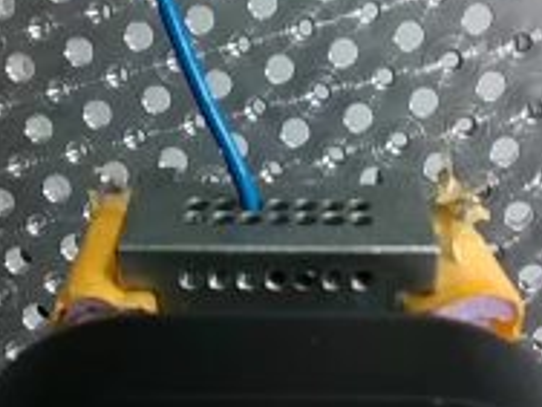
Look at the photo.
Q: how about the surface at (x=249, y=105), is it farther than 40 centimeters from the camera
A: no
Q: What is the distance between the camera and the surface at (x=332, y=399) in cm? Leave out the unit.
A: 8.0
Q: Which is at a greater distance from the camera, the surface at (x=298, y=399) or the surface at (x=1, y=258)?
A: surface at (x=1, y=258)
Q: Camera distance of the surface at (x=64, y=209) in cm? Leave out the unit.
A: 28.2
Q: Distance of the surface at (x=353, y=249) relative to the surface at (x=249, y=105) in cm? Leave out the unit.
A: 15.1
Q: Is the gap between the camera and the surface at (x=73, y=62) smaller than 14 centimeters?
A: no
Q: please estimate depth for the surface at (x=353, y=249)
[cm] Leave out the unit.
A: 12.1
